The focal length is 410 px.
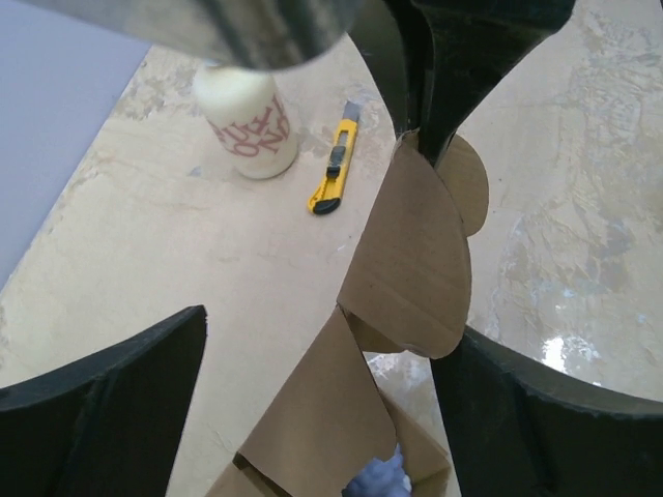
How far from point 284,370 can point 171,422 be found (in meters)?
0.24

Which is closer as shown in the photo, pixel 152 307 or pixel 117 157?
pixel 152 307

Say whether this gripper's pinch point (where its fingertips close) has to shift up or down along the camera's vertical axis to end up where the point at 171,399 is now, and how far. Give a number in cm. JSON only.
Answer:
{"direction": "down", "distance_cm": 1.8}

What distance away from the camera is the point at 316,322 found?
0.36 m

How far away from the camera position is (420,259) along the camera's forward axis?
112 millimetres

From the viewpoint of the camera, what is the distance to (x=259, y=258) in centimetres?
40.7

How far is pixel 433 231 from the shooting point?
0.11m

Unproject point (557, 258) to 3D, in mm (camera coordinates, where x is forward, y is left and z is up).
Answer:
(352, -193, -6)

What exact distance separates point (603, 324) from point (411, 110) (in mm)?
291

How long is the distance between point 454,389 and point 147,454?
0.277 feet

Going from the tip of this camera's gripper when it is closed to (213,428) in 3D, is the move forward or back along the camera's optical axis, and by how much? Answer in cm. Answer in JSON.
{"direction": "forward", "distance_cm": 18.7}

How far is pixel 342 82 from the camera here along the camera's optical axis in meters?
0.51

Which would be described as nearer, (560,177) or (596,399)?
(596,399)

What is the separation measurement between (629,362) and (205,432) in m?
0.34

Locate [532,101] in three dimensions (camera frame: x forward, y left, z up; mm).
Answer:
(442, -215, 166)

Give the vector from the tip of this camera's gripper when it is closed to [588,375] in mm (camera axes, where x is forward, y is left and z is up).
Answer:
(156, -199, -70)

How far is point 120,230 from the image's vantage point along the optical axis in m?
0.46

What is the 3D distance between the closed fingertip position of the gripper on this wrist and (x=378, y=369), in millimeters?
204

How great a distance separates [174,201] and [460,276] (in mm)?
427

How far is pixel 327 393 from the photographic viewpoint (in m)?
0.14

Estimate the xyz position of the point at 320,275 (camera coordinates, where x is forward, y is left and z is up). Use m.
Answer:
(0.386, 0.017, -0.023)

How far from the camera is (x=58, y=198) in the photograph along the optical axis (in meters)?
0.50

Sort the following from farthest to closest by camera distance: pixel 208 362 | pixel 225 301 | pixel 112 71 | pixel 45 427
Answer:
pixel 112 71
pixel 225 301
pixel 208 362
pixel 45 427

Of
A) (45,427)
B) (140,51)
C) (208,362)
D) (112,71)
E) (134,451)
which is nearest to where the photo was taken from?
(45,427)

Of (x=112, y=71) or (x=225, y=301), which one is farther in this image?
(x=112, y=71)

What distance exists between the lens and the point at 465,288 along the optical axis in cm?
10.6

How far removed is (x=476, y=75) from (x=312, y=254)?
12.27 inches
